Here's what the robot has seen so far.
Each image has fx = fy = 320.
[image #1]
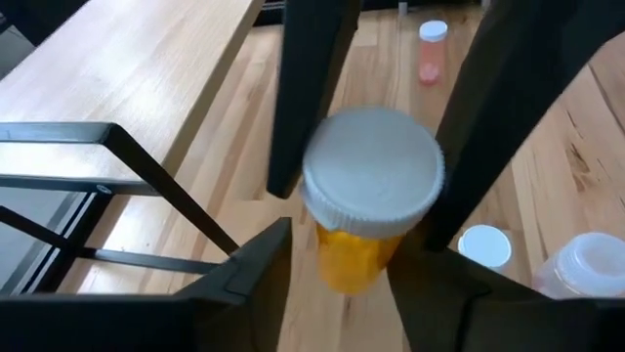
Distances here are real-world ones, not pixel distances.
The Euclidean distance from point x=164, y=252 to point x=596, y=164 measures 383 millimeters.
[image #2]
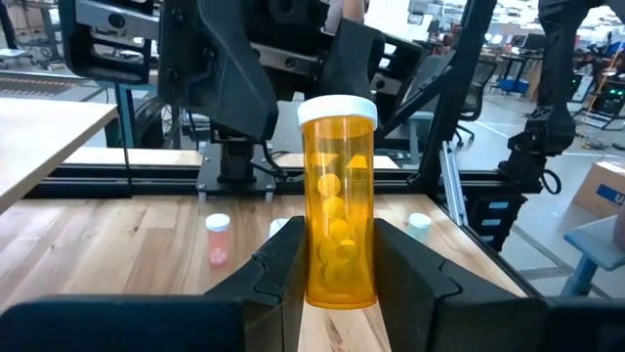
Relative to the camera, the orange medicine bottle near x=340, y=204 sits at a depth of 94 millimeters.
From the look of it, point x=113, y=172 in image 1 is 155 millimeters from the camera.
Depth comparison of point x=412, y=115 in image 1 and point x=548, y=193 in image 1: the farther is point x=412, y=115 in image 1.
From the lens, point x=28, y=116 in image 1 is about 205 millimeters away.
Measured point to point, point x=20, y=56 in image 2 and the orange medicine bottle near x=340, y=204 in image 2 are 5833 millimeters apart.
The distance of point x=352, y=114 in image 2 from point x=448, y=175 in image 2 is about 515 millimeters.
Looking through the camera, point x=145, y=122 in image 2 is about 1803 millimeters away.
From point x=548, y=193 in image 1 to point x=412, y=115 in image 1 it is 139 millimeters.
